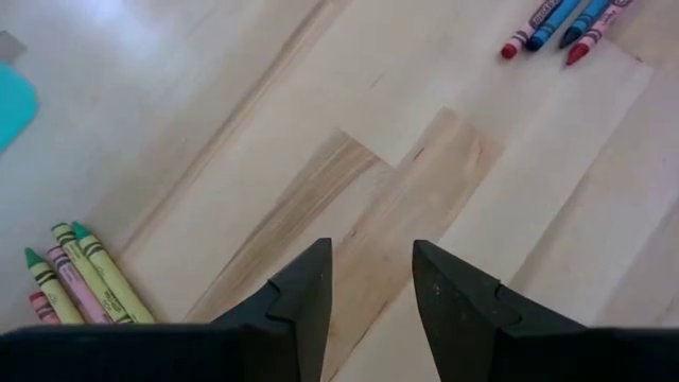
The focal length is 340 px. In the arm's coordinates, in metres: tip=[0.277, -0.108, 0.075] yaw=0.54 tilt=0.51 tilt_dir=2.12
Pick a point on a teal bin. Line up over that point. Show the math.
Teal bin: at (17, 91)
Where the gripper would land: (361, 252)
Error right in the picture ~ -0.214 m
Error up in the picture ~ 0.099 m
Picture right, in the arm's axes = (cos(yaw), sin(yaw)) = (cos(0.54), sin(0.54)) = (0.858, 0.514)
Picture up, in the arm's axes = (-sin(yaw), cos(yaw)) = (-0.514, 0.858)
Move = error right * picture right + error up * picture up = -0.214 * (0.858, 0.514) + 0.099 * (-0.514, 0.858) = (-0.234, -0.025) m
Target = tip + move = (0.277, -0.108) + (-0.234, -0.025) = (0.043, -0.133) m
Distance to move = sqrt((-0.234)**2 + (-0.025)**2) = 0.235 m
Lined up before moving (within 0.02 m)? 0.235 >= 0.02, so no
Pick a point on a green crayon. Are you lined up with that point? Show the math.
Green crayon: at (96, 253)
Where the gripper would land: (361, 252)
Error right in the picture ~ -0.153 m
Error up in the picture ~ 0.000 m
Picture right, in the arm's axes = (cos(yaw), sin(yaw)) = (cos(0.54), sin(0.54)) = (0.858, 0.514)
Picture up, in the arm's axes = (-sin(yaw), cos(yaw)) = (-0.514, 0.858)
Move = error right * picture right + error up * picture up = -0.153 * (0.858, 0.514) + 0.000 * (-0.514, 0.858) = (-0.131, -0.079) m
Target = tip + move = (0.277, -0.108) + (-0.131, -0.079) = (0.146, -0.187) m
Distance to move = sqrt((-0.131)**2 + (-0.079)**2) = 0.153 m
Lined up (within 0.02 m)? 0.153 >= 0.02, so no
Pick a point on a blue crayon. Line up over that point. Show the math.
Blue crayon: at (555, 19)
Where the gripper would land: (361, 252)
Error right in the picture ~ 0.115 m
Error up in the picture ~ 0.136 m
Picture right, in the arm's axes = (cos(yaw), sin(yaw)) = (cos(0.54), sin(0.54)) = (0.858, 0.514)
Picture up, in the arm's axes = (-sin(yaw), cos(yaw)) = (-0.514, 0.858)
Move = error right * picture right + error up * picture up = 0.115 * (0.858, 0.514) + 0.136 * (-0.514, 0.858) = (0.029, 0.176) m
Target = tip + move = (0.277, -0.108) + (0.029, 0.176) = (0.306, 0.068) m
Distance to move = sqrt(0.029**2 + 0.176**2) = 0.178 m
Lined up before moving (within 0.02 m)? 0.178 >= 0.02, so no
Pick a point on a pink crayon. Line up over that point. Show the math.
Pink crayon: at (65, 266)
Where the gripper would land: (361, 252)
Error right in the picture ~ -0.171 m
Error up in the picture ~ -0.008 m
Picture right, in the arm's axes = (cos(yaw), sin(yaw)) = (cos(0.54), sin(0.54)) = (0.858, 0.514)
Picture up, in the arm's axes = (-sin(yaw), cos(yaw)) = (-0.514, 0.858)
Move = error right * picture right + error up * picture up = -0.171 * (0.858, 0.514) + (-0.008) * (-0.514, 0.858) = (-0.143, -0.095) m
Target = tip + move = (0.277, -0.108) + (-0.143, -0.095) = (0.134, -0.203) m
Distance to move = sqrt((-0.143)**2 + (-0.095)**2) = 0.172 m
Lined up before moving (within 0.02 m)? 0.172 >= 0.02, so no
